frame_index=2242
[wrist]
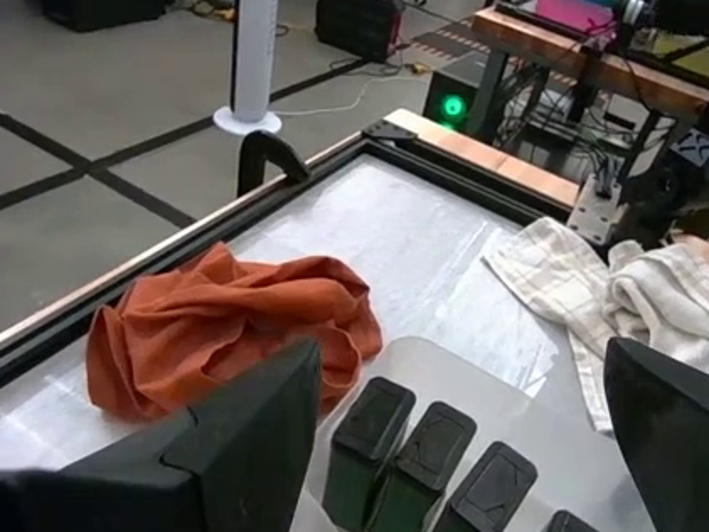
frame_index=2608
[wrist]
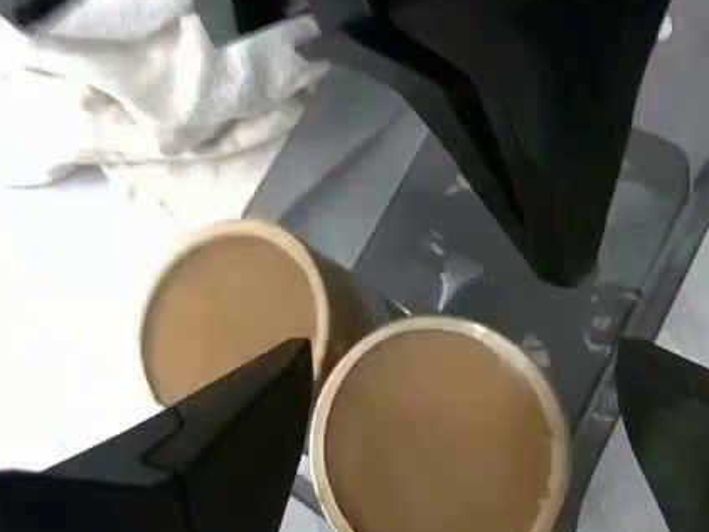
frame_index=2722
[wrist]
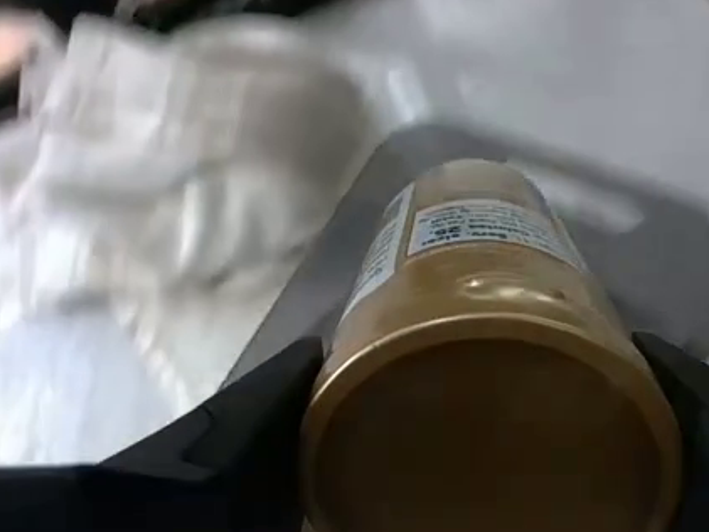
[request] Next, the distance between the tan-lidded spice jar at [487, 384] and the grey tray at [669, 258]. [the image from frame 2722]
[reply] Approx. 8.2 inches.
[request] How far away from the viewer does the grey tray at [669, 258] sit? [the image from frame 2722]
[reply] Approx. 9.2 inches.
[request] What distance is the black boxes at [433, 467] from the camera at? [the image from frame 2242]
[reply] Approx. 11.5 inches.
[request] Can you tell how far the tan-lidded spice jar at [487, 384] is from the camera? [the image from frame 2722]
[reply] Approx. 2.8 inches.
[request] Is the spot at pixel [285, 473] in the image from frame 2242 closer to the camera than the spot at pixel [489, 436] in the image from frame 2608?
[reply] Yes.
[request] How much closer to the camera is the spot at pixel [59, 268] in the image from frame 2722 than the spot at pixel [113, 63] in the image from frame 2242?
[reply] 100.3 inches.
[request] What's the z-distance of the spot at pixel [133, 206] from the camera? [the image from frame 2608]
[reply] Approx. 12.3 inches.
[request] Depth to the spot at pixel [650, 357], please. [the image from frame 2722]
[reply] Approx. 3.3 inches.
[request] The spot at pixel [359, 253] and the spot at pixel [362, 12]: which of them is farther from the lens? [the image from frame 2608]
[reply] The spot at pixel [359, 253].
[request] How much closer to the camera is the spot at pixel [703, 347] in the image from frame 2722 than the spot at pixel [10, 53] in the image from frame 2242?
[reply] 101.2 inches.
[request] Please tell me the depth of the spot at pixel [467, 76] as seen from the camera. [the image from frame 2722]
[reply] Approx. 12.7 inches.
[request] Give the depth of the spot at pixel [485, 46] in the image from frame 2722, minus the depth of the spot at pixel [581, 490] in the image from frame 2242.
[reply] -2.5 inches.
